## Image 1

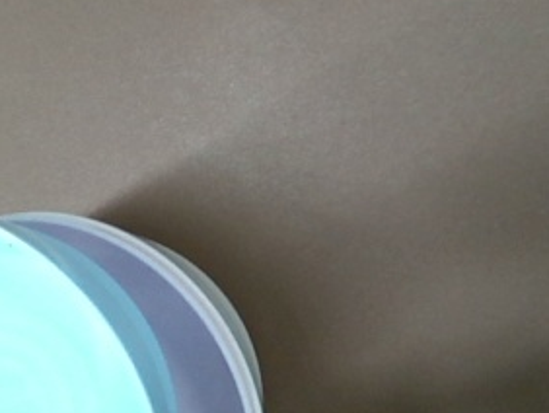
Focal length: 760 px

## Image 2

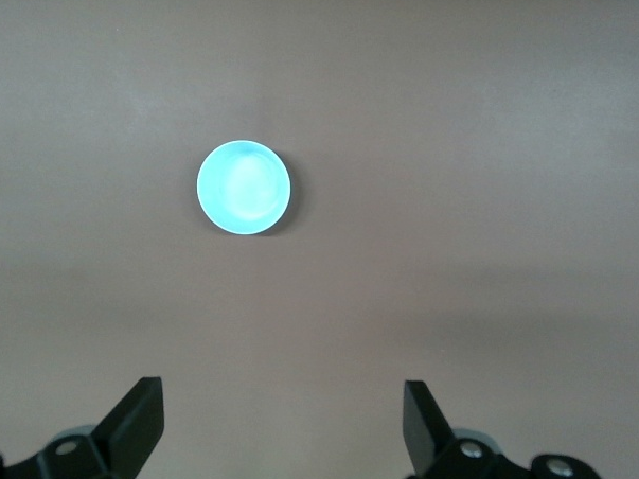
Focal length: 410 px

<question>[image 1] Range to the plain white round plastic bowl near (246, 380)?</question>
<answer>20.7 cm</answer>
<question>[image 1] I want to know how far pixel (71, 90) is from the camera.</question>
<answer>24.2 cm</answer>
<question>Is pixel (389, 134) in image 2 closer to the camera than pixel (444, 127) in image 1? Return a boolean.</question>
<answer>false</answer>
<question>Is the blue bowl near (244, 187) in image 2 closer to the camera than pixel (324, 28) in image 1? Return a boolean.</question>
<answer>false</answer>
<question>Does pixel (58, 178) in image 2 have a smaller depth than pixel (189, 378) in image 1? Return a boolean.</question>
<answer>false</answer>
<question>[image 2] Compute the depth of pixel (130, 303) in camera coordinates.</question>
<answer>59.7 cm</answer>
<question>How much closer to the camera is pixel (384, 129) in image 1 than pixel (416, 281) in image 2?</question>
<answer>36.1 cm</answer>
